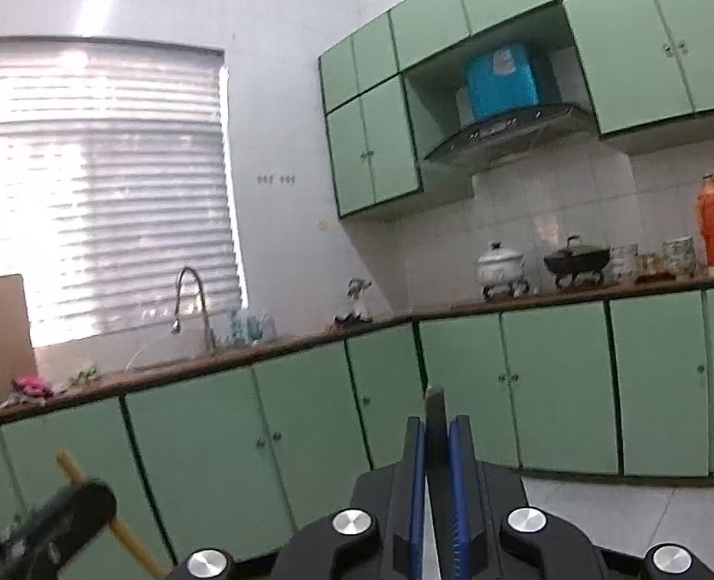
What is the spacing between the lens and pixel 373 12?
9.689ft

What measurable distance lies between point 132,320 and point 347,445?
105.7 centimetres

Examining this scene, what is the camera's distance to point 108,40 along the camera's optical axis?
185.9 cm

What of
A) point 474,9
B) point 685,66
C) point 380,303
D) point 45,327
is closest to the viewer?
point 685,66

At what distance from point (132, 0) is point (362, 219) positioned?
6.254 ft

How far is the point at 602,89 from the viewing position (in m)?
1.498

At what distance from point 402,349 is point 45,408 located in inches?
60.45

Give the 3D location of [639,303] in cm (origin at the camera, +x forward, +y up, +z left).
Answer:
(141.6, -4.0, -96.7)

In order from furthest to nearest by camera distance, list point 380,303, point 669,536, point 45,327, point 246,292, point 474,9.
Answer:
point 380,303, point 246,292, point 474,9, point 45,327, point 669,536

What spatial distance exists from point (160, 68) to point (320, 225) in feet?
4.100

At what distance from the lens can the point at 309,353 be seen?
180.0cm

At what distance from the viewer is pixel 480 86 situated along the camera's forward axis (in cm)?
208.0

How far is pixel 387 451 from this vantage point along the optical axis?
78.92 inches

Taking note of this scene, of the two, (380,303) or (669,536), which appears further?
(380,303)

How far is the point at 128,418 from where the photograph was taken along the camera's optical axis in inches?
52.00

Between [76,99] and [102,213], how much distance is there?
57.2 centimetres

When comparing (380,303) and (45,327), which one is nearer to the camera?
(45,327)

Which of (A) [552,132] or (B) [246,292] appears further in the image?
(B) [246,292]

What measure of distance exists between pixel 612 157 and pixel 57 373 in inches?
102.59

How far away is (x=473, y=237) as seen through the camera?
8.401ft

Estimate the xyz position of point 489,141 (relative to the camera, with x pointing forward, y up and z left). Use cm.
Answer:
(196.8, 66.6, -57.1)

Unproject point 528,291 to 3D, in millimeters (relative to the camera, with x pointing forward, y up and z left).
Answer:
(2143, -6, -813)

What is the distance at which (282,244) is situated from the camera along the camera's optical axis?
8.015 ft
